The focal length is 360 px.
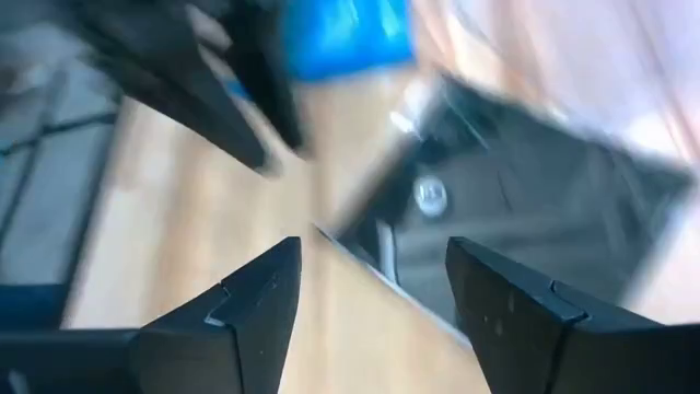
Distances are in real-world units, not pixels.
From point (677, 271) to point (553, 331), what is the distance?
13.4cm

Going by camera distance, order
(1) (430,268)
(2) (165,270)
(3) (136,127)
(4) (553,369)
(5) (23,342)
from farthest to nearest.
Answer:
(3) (136,127) → (2) (165,270) → (1) (430,268) → (4) (553,369) → (5) (23,342)

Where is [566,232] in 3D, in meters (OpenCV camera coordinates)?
(0.104, 0.017, 0.169)

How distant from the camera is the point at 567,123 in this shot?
188 mm

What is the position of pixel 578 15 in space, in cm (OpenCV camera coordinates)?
(13.6, -10.8, 20.9)

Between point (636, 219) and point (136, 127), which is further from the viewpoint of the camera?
point (136, 127)

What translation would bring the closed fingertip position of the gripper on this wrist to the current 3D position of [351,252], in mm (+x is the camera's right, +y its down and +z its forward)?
(-9, 12, 89)

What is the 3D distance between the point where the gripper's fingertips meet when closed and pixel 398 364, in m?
0.088

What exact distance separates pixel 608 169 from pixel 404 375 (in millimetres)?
141

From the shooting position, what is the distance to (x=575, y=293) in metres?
0.072

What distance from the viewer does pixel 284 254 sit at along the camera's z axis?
0.299ft

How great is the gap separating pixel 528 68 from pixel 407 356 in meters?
0.174

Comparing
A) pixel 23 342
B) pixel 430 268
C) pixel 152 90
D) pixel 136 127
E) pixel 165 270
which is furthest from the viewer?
pixel 136 127

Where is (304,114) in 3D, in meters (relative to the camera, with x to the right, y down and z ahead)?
(-0.031, -0.057, 0.246)

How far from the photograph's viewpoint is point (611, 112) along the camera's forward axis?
18.3 cm

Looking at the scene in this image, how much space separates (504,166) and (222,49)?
6.08 inches

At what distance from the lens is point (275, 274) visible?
0.078m

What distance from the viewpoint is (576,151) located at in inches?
7.13

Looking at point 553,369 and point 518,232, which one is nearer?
point 553,369

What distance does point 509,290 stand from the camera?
0.254ft

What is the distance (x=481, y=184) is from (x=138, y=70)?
0.547 ft

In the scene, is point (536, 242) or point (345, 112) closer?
point (536, 242)

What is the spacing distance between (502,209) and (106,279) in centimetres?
25.8

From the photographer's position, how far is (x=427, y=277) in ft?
0.594

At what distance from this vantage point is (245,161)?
0.159m

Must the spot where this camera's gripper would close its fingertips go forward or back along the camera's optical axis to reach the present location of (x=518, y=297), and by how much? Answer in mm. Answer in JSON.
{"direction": "back", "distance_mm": 35}

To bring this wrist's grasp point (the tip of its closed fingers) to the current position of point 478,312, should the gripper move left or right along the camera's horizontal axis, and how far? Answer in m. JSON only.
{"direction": "right", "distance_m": 0.023}
